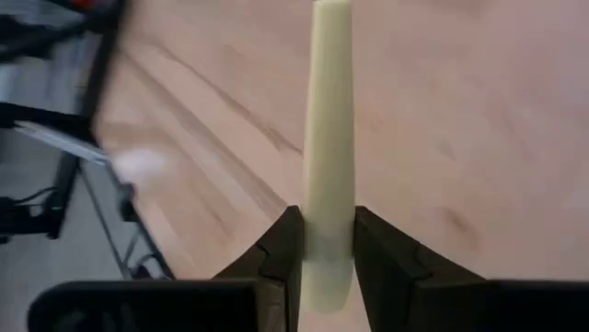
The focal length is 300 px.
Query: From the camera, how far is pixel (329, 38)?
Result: About 0.080 meters.
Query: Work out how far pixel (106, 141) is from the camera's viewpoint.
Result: About 0.545 meters.
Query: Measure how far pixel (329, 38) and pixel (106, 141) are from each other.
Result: About 0.589 meters.
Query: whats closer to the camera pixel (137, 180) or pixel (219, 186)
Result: Pixel (219, 186).
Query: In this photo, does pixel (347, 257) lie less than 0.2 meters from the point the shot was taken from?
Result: Yes.
